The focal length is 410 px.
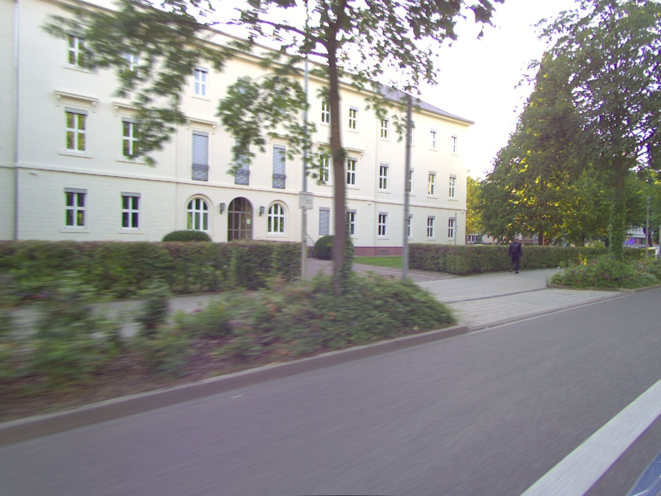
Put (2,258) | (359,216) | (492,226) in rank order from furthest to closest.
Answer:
(359,216)
(492,226)
(2,258)

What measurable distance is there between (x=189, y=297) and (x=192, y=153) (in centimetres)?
1815

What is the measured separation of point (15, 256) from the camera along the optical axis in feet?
27.5

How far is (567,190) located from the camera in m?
26.9

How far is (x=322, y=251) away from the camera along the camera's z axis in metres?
25.7

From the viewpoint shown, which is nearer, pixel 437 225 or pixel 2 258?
pixel 2 258

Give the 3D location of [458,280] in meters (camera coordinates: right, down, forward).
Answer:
(5.05, 1.22, 15.95)

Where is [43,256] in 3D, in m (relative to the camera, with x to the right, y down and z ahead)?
(-5.84, 0.16, 8.62)

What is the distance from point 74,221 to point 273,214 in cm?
1191

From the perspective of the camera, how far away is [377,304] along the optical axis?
685 cm

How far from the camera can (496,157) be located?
100 ft

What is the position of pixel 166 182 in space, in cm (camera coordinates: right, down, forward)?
(-979, -380, 2487)

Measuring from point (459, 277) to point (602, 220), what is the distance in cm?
1802

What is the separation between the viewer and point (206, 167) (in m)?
26.4

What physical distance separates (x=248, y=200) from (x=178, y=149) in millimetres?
5384

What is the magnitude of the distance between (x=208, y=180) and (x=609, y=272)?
2207 centimetres

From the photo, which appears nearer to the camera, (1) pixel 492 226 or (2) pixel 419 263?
(2) pixel 419 263

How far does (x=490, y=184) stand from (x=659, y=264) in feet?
49.8

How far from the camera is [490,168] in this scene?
106 feet

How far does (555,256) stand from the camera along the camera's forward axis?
75.7 ft

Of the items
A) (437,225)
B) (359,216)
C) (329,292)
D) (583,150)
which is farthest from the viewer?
(437,225)

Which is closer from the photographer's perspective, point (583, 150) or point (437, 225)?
point (583, 150)

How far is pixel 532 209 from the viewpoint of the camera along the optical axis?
27970 mm
